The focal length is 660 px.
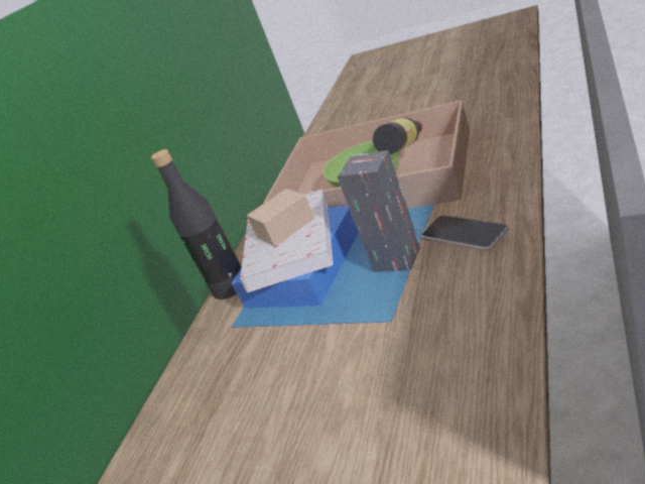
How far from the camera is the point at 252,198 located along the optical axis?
6.850 ft

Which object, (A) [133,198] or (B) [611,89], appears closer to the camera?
(B) [611,89]

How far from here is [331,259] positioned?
111.8 centimetres

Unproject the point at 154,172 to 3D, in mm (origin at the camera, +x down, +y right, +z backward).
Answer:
(-173, -421, -1646)

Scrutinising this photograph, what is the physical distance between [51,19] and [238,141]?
0.745 m

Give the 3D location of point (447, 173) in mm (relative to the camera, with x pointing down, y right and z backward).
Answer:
(-128, 236, -1230)

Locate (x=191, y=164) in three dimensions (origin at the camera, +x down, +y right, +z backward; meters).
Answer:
(-0.212, -0.358, -1.803)

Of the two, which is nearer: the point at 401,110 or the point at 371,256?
the point at 371,256

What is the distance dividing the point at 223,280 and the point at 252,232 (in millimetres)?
106

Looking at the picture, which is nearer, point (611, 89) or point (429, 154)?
point (611, 89)

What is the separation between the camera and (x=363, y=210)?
107.9cm

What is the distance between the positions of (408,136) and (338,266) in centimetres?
31.1

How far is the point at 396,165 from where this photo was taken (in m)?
1.358

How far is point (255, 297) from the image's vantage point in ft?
3.860

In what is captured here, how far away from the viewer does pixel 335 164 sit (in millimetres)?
1454

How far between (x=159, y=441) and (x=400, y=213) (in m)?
0.524

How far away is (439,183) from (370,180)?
25.6 cm

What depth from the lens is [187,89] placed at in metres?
1.837

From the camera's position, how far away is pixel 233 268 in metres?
1.240

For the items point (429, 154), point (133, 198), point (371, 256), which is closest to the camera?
point (371, 256)

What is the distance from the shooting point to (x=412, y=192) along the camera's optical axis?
127.1 centimetres

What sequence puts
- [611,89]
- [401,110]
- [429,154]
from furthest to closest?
1. [401,110]
2. [429,154]
3. [611,89]

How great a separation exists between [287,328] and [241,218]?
3.084 feet
